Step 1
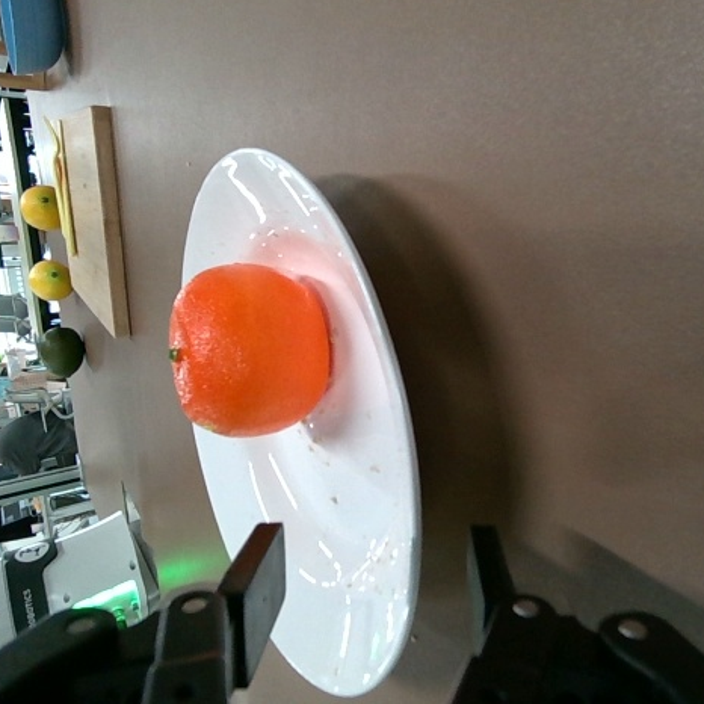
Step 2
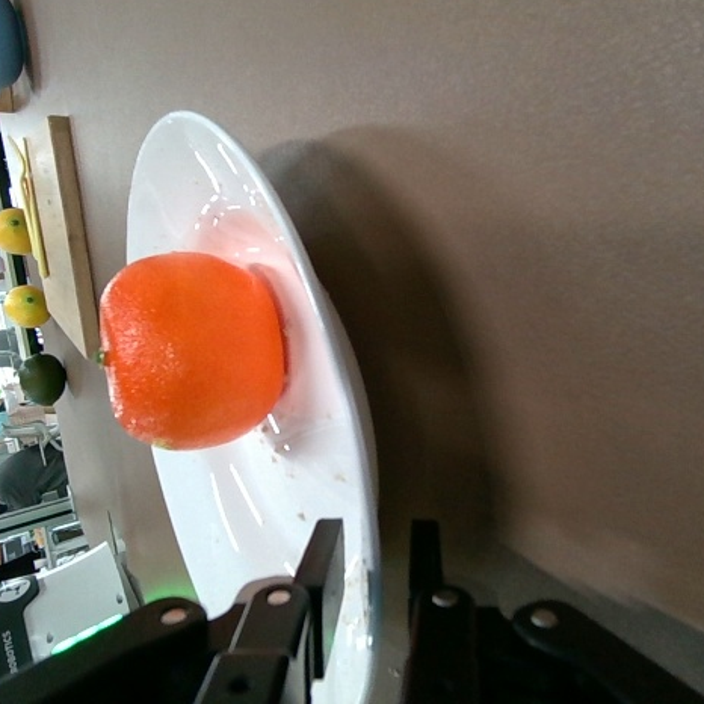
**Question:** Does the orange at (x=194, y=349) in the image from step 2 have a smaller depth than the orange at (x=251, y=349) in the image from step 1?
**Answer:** yes

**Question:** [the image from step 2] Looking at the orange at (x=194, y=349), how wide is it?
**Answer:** ~63 mm

